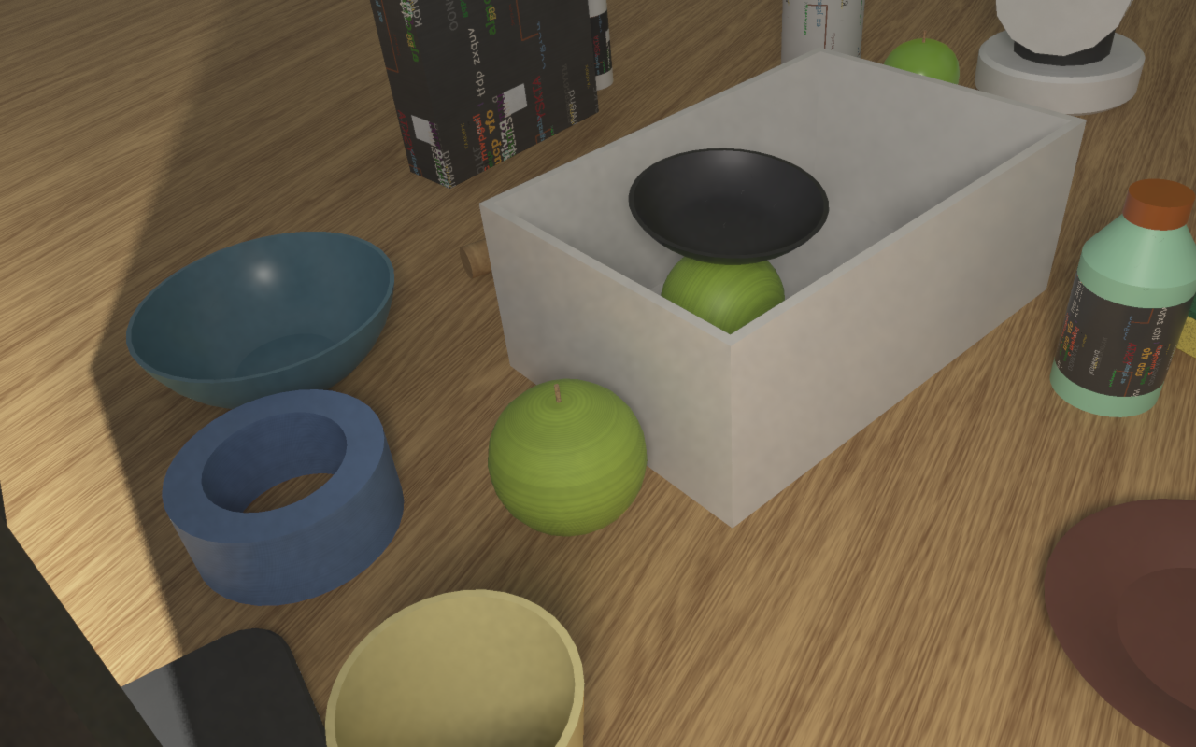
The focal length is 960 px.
The roll of tape has a width of 0.109 m.
Of the bowl at (728, 205) and the bottle at (1129, 303), the one nearer the lens is the bottle.
